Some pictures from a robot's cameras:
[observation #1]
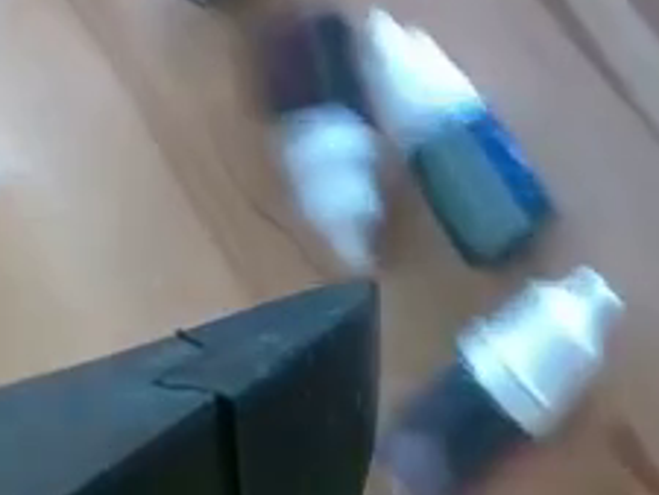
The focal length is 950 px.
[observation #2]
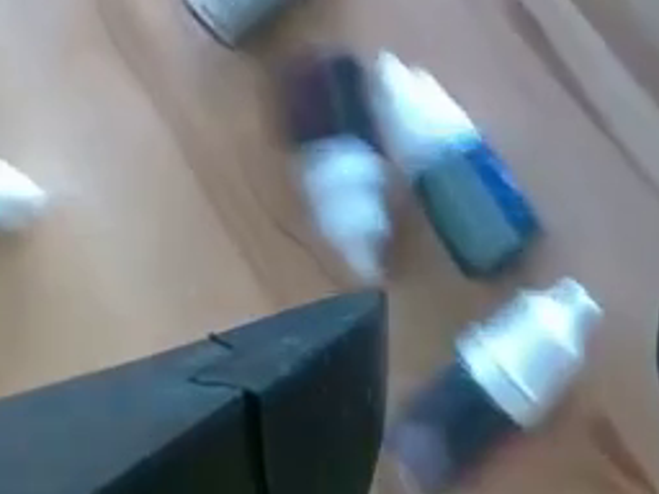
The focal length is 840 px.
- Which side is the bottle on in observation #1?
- Right
